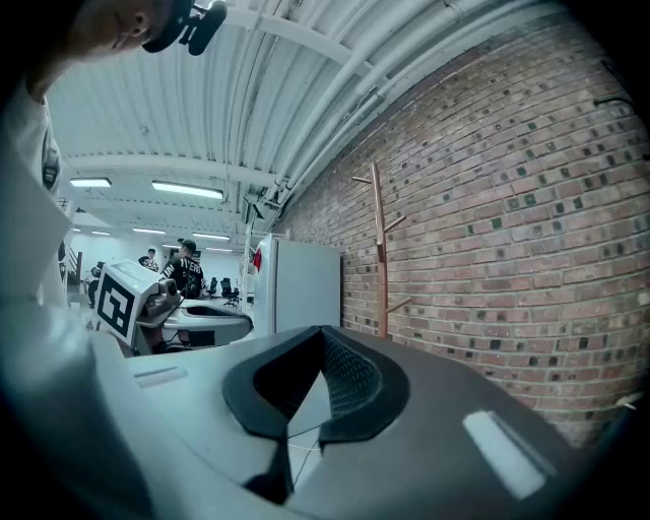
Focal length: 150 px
The camera's distance to the point at [273, 263] comes out to 88.7 centimetres.
From the lens, the point at [258, 166] is about 211.2 centimetres away.
The scene depth at the point at [398, 134] is 80.4 centimetres.
Seen from the camera, the point at [348, 260] lies at a depth of 118.2 centimetres.
The distance from the camera to the point at [339, 269] is 114.7 centimetres.
From the lens, the point at [266, 294] is about 84.7 centimetres away.
